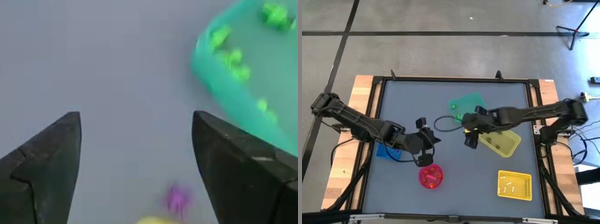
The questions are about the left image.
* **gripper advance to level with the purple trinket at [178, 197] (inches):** 4.3
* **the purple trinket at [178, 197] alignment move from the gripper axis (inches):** right by 2.0 / down by 5.3
